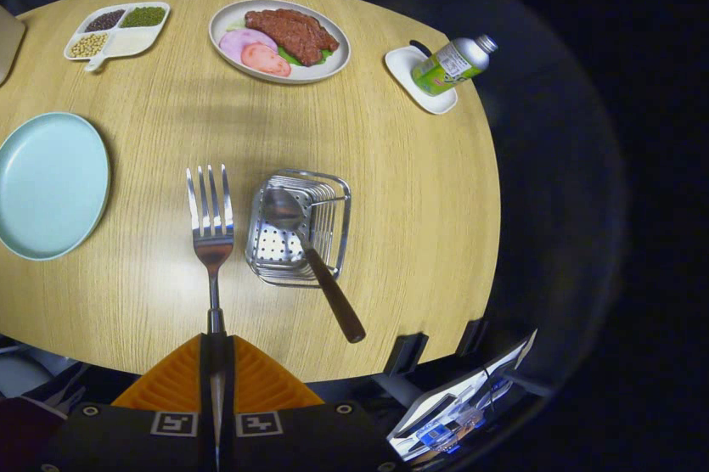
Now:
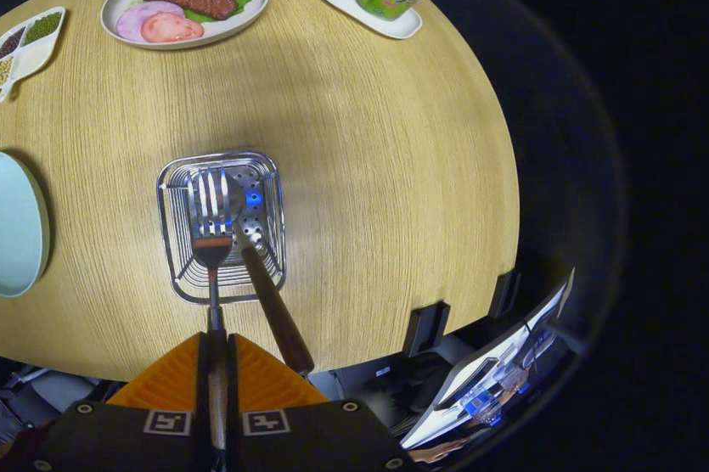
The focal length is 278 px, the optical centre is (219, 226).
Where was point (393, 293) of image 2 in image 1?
[386, 318]
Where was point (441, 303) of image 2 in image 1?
[421, 334]
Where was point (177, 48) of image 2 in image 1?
[267, 80]
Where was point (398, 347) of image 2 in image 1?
[380, 368]
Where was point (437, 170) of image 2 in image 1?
[438, 224]
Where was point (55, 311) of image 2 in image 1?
[73, 285]
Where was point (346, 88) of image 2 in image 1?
[386, 148]
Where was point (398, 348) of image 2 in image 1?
[380, 369]
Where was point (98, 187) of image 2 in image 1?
[166, 176]
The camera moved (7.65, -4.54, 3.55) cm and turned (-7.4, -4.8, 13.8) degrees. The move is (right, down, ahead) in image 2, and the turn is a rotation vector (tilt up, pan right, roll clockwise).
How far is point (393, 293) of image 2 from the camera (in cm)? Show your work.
Match in image 1: (386, 318)
Lens distortion: too large to triangulate
Depth by eye ≈ 26.3 cm
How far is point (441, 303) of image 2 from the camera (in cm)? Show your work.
Match in image 1: (421, 334)
Lens distortion: too large to triangulate
Depth by eye ≈ 25.7 cm
